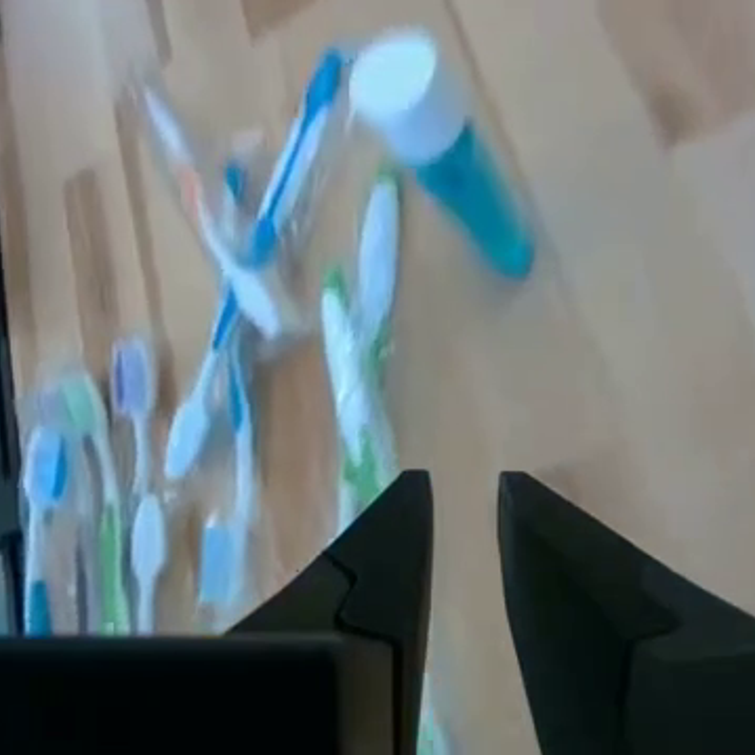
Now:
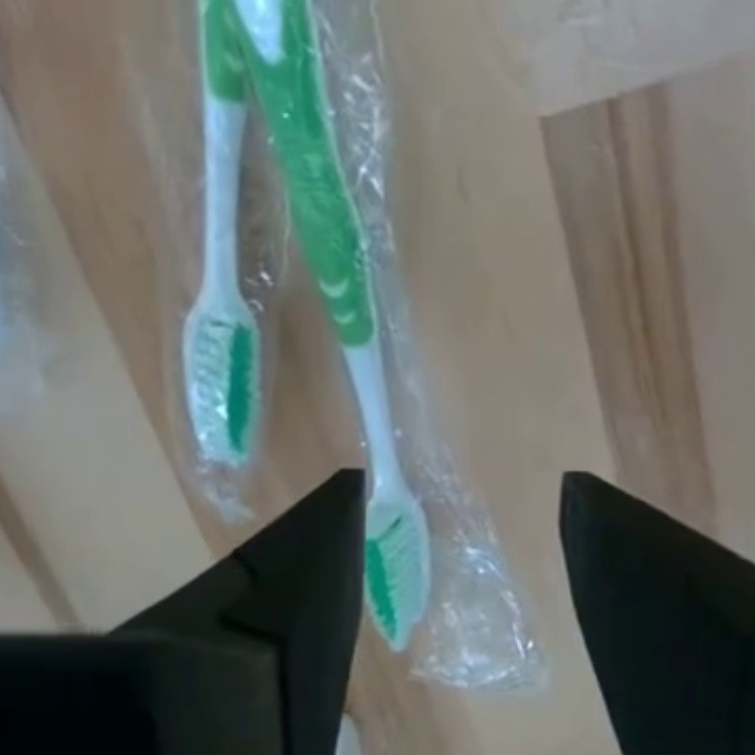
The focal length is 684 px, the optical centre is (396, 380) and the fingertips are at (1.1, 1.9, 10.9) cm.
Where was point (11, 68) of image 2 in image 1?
[267, 473]
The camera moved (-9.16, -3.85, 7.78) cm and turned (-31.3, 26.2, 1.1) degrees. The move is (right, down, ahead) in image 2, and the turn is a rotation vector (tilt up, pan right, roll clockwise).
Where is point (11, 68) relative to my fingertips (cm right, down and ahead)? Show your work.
Match in image 1: (267, 473)
Lens distortion: small
With the camera's turn undone = (267, 473) rotated by (31.3, -26.2, -1.1) degrees = (-161, 55)
Parallax in x = -161 - 11 = -172 px
Pixels from centre = -161 - 396 = -557 px
Depth = (focal length * move right - pixels from centre * move ahead) / parallax = (684 * (-9.16) - (-557) * 7.78) / (-172) = (-6265.44 - (-4333.46)) / (-172) = -1931.98 / (-172) = 11.2 cm
Right of the camera = (x - centre x) * depth / focal length = (11 - 396) * 11.2 / 684 = -6.3 cm
Down from the camera = (y - centre y) * depth / focal length = (68 - 380) * 11.2 / 684 = -5.1 cm
Offset = (right, down, depth) - fingertips = (-6.3, -5.1, 11.2) - (1.1, 1.9, 10.9) = (-7.4, -7.0, 0.3) cm
Between the fingers? no
